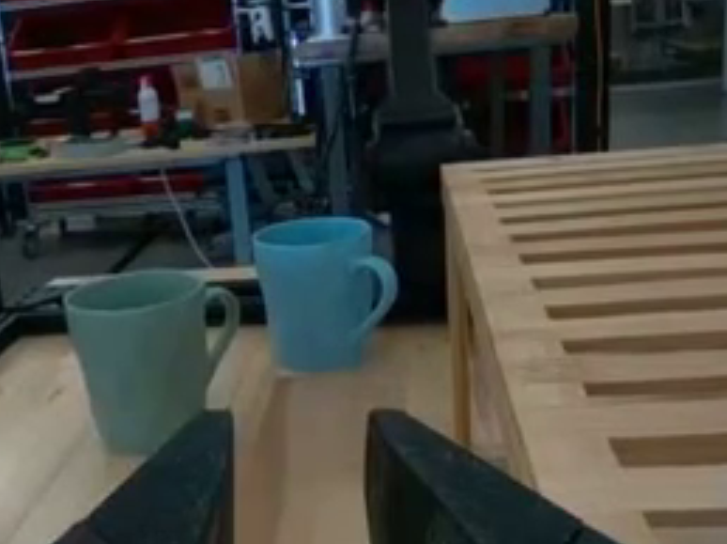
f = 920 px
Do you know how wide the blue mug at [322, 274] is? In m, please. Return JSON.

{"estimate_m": 0.095}

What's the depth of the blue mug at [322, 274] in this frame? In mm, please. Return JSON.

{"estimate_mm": 637}

